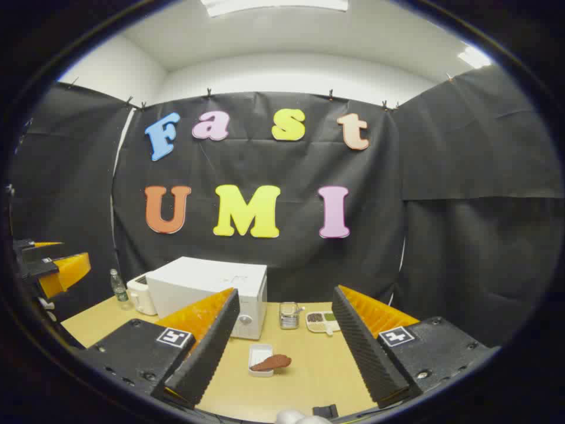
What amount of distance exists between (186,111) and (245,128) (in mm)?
452

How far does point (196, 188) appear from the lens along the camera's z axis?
98.3cm

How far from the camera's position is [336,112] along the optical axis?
102.8 cm

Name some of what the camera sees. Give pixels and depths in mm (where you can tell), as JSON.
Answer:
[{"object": "microwave oven", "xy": [205, 288], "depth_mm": 512}, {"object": "small bottle", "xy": [119, 288]}, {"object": "metal cup", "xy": [288, 315], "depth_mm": 653}, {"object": "white toaster-like appliance", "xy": [142, 294], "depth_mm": 519}, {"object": "small white tray", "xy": [258, 356], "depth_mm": 423}, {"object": "divided dish", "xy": [322, 321], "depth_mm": 662}]

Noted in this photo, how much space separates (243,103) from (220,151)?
0.40 m

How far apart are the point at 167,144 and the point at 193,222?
0.58m

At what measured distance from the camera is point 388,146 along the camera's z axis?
3.296 ft

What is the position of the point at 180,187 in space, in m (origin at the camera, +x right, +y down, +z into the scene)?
(-0.589, -0.164, 0.970)

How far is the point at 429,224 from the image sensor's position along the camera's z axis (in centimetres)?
73.6

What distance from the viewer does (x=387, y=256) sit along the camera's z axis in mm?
976

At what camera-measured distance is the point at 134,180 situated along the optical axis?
0.92 metres

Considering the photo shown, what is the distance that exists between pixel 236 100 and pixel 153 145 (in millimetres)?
622

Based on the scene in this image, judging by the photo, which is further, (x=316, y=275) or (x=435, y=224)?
(x=316, y=275)

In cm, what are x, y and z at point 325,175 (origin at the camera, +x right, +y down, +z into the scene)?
(24.3, -23.1, 102.5)

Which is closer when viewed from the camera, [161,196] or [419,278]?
[419,278]

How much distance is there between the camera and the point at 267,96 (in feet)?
3.27

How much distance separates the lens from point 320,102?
1.02 meters

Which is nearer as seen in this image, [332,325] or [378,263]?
[332,325]
